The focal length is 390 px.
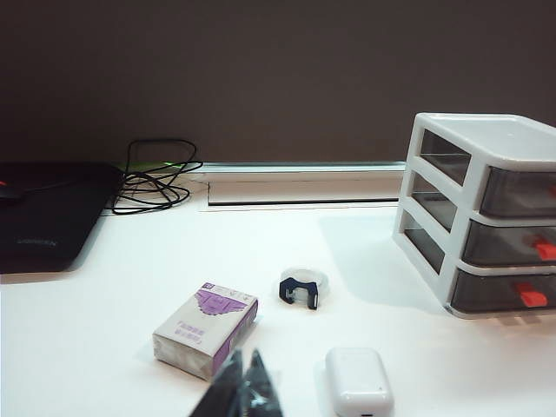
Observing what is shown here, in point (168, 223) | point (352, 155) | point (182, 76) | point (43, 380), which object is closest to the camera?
point (43, 380)

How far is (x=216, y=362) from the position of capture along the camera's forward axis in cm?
28.9

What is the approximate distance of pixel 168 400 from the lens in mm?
278

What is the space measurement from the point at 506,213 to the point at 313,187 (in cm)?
35.7

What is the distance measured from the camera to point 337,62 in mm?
631

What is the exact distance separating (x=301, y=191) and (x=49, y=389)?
430 millimetres

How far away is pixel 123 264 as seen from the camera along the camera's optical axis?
425mm

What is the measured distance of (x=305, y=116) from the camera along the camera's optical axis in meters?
0.664

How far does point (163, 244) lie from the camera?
0.467 metres

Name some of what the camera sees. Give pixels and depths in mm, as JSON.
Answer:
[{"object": "case", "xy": [358, 380], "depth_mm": 277}]

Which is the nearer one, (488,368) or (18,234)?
(488,368)

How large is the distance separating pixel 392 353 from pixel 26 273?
364 millimetres

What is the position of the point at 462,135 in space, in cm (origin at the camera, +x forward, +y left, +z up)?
(36.6, -16.4, 6.9)

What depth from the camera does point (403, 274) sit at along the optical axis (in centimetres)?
43.3

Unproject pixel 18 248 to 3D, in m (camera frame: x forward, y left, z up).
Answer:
(0.401, 0.270, -0.040)

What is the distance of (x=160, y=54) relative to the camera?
1.931 feet

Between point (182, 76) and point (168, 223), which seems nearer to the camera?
point (168, 223)

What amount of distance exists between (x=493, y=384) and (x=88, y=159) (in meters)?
0.626
